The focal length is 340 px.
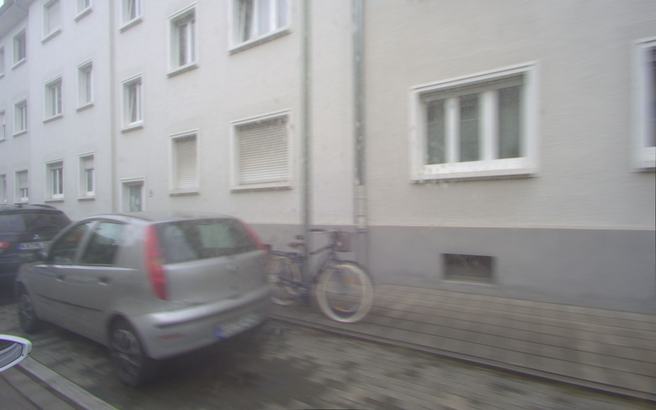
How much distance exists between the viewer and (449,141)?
5627 mm

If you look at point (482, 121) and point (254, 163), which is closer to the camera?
point (482, 121)

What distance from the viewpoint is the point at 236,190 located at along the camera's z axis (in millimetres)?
7778

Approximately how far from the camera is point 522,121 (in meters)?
5.30

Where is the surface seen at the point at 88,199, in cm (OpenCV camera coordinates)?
(-841, -38, 1174)

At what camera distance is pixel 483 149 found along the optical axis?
561 cm

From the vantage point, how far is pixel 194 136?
8887 mm

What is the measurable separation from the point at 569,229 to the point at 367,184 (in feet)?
10.3

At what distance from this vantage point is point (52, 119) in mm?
13255

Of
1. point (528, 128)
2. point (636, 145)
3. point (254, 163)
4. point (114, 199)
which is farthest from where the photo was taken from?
point (114, 199)

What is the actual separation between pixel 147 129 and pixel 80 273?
309 inches

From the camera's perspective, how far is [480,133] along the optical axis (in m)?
5.65

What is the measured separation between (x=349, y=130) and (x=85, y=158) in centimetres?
1096

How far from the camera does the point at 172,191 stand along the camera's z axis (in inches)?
355

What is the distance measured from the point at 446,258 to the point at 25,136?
753 inches

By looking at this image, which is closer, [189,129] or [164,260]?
[164,260]

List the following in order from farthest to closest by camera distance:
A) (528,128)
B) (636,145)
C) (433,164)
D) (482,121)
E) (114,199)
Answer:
(114,199) → (433,164) → (482,121) → (528,128) → (636,145)

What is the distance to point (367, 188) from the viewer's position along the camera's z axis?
623cm

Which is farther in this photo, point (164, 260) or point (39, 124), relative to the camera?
point (39, 124)

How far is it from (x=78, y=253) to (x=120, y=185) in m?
8.50

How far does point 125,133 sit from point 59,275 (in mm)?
8416

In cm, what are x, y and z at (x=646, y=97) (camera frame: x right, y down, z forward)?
(400, -137, 421)

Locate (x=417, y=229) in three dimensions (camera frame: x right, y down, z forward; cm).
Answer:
(150, 29, 567)
